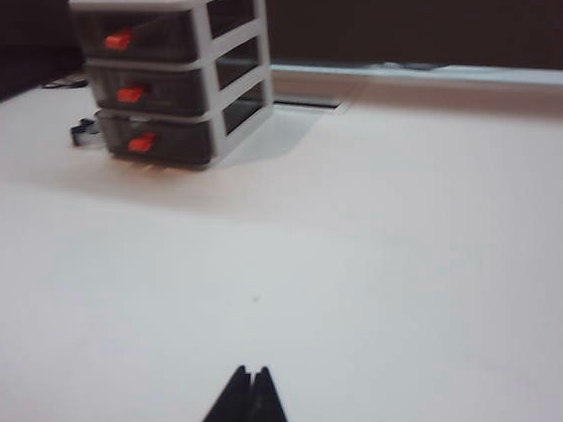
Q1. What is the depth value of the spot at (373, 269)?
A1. 0.319 m

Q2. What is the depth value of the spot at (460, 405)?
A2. 0.230 m

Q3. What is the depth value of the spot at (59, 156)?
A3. 0.514 m

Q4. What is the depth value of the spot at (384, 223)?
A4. 0.361 m

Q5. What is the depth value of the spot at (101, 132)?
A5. 0.484 m

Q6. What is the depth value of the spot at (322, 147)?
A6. 0.483 m

